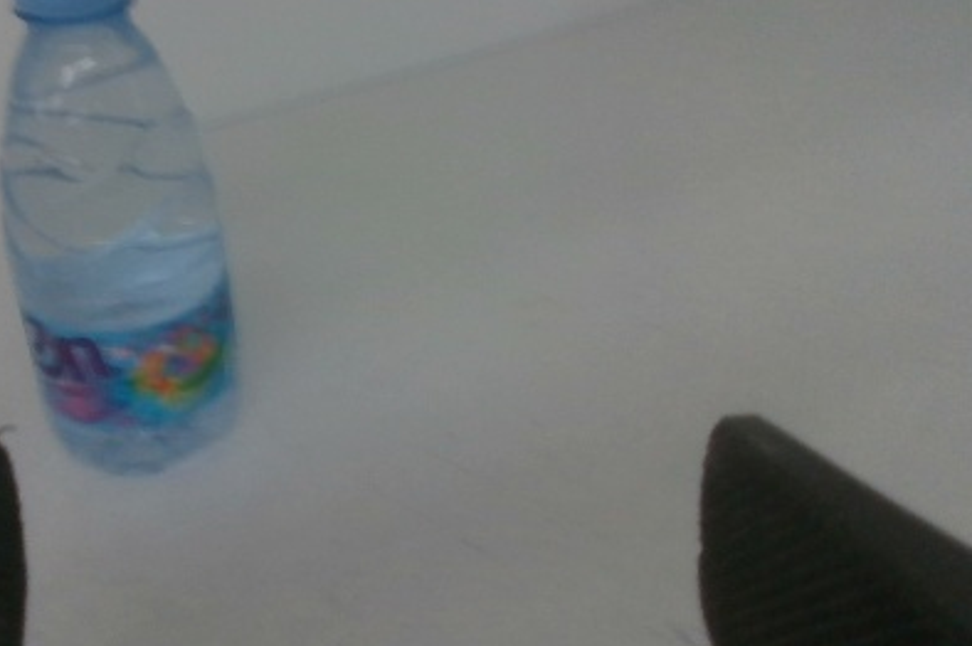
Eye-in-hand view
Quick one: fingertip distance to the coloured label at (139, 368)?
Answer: I'd put it at 8.7 in.
